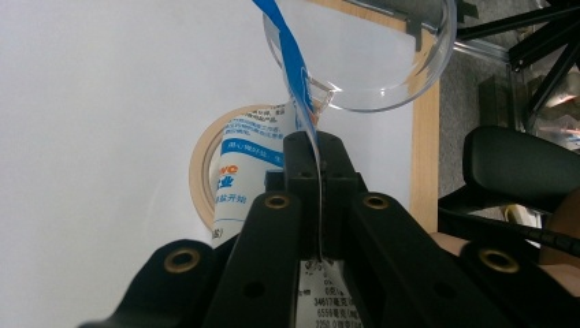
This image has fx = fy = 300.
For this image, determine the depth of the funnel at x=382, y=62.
12.3 inches.
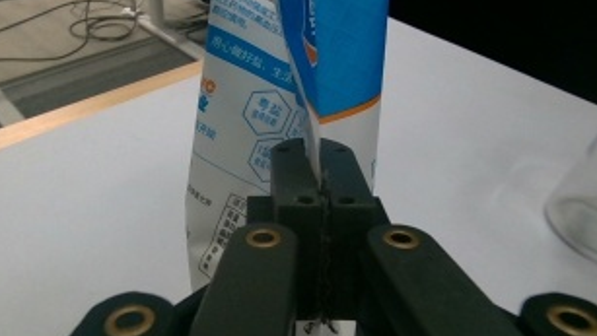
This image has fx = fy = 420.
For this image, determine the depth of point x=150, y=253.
10.1 inches.
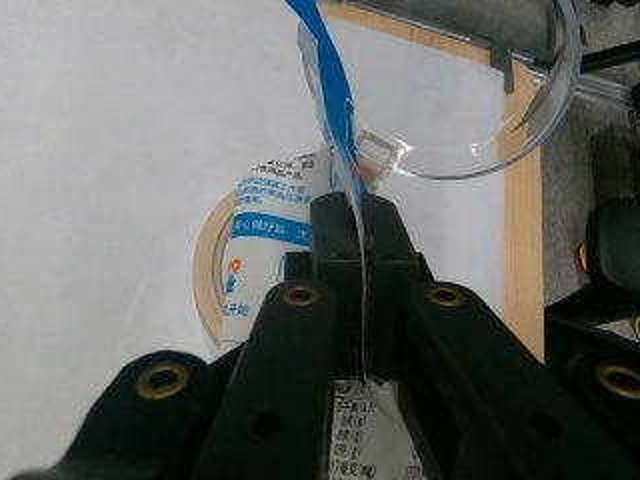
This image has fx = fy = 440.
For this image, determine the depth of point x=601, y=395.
2.3 inches.
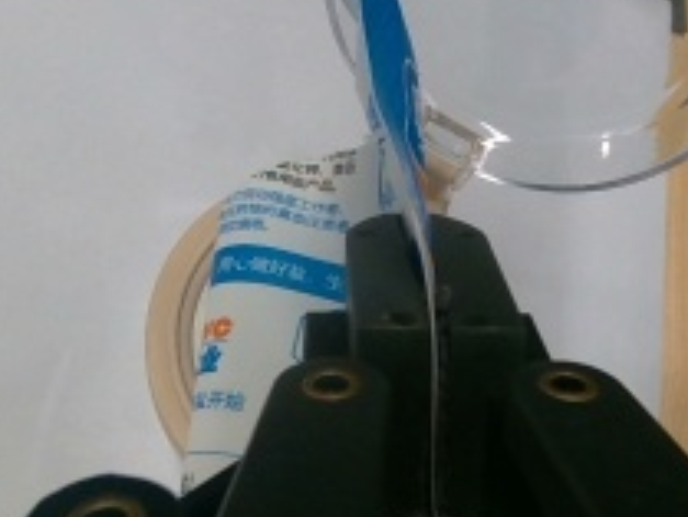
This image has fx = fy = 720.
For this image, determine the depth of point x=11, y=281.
9.3 inches.
